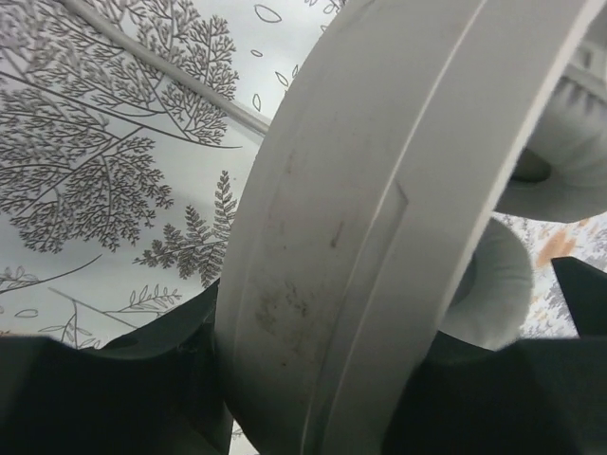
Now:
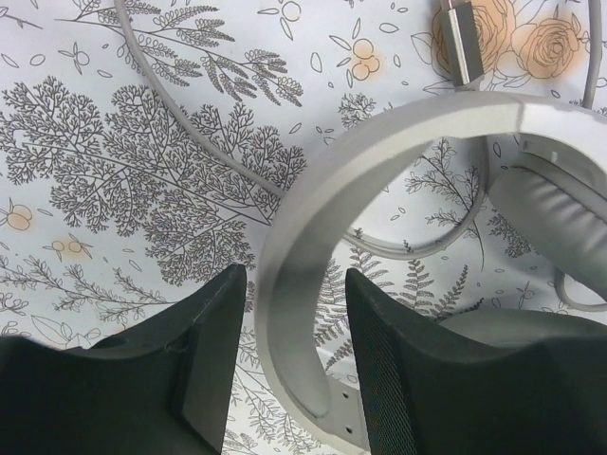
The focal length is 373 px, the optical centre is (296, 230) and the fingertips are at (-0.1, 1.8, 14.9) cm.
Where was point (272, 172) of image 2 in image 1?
[186, 57]
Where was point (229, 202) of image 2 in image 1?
[124, 108]
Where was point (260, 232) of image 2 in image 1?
[177, 153]
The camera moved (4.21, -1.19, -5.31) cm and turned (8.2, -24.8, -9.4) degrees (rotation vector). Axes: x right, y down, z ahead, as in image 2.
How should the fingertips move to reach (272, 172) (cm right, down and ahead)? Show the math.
Match in image 1: (186, 57)
Lens distortion: small
Without the rotation = (186, 57) rotated by (-8.2, 24.8, 9.4) degrees = (375, 119)
Shift in x = 375 - 272 = 103 px
Pixels from centre = 375 - 296 = 79 px
Depth = (focal length * move right - pixels from centre * move ahead) / shift = (373 * 4.21 - 79 * (-5.31)) / 103 = (1570.33 - (-419.49)) / 103 = 1989.82 / 103 = 19.3 cm
Right of the camera = (x - centre x) * depth / focal length = (272 - 296) * 19.3 / 373 = -1.2 cm
Down from the camera = (y - centre y) * depth / focal length = (172 - 230) * 19.3 / 373 = -3.0 cm
From the fingertips = (right, down, depth) - fingertips = (-1.2, -3.0, 19.3) - (-0.1, 1.8, 14.9) = (-1.1, -4.8, 4.4) cm
Between the fingers? no
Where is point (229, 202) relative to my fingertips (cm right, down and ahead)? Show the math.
Match in image 1: (124, 108)
Lens distortion: small
Without the rotation = (124, 108) rotated by (-8.2, 24.8, 9.4) degrees = (314, 162)
Shift in x = 314 - 229 = 85 px
Pixels from centre = 314 - 296 = 18 px
Depth = (focal length * move right - pixels from centre * move ahead) / shift = (373 * 4.21 - 18 * (-5.31)) / 85 = (1570.33 - (-95.58)) / 85 = 1665.91 / 85 = 19.6 cm
Right of the camera = (x - centre x) * depth / focal length = (229 - 296) * 19.6 / 373 = -3.5 cm
Down from the camera = (y - centre y) * depth / focal length = (202 - 230) * 19.6 / 373 = -1.5 cm
From the fingertips = (right, down, depth) - fingertips = (-3.5, -1.5, 19.6) - (-0.1, 1.8, 14.9) = (-3.4, -3.3, 4.7) cm
Between the fingers? no
